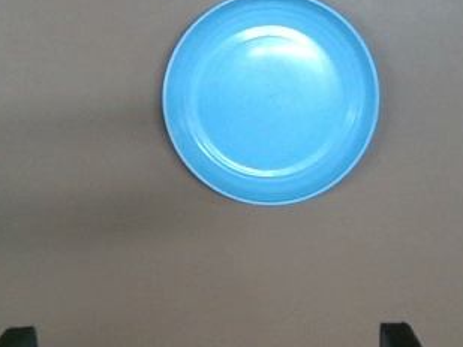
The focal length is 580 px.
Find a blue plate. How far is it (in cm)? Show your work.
Location: (270, 86)
Opposite edges: (164, 97), (378, 97)
Size in pixels = 378 - 164 = 214 px
Physical size ~ 19.7 cm
Distance from the camera = focal length * physical size / size in pixels = 580 * 19.7 / 214 = 53.4 cm
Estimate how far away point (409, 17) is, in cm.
54.7
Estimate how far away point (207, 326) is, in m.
0.59
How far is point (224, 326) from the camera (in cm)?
58.9
